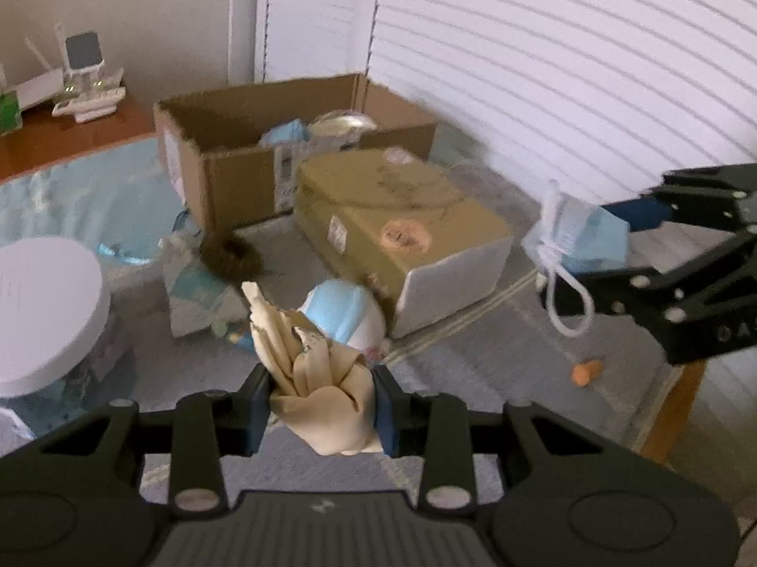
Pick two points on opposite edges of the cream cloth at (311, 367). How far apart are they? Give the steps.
Physical span ≈ 3.0 cm
Endpoints: (274, 377), (360, 354)
Apparent span = √((360 - 274)² + (377 - 354)²) = 89 px
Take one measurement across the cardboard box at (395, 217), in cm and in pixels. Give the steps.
Physical span ≈ 14.2 cm
Endpoints: (339, 153), (470, 304)
Apparent span = √((470 - 339)² + (304 - 153)²) = 200 px
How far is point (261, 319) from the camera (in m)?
0.146
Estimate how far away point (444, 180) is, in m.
0.297
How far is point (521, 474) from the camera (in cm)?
6.9
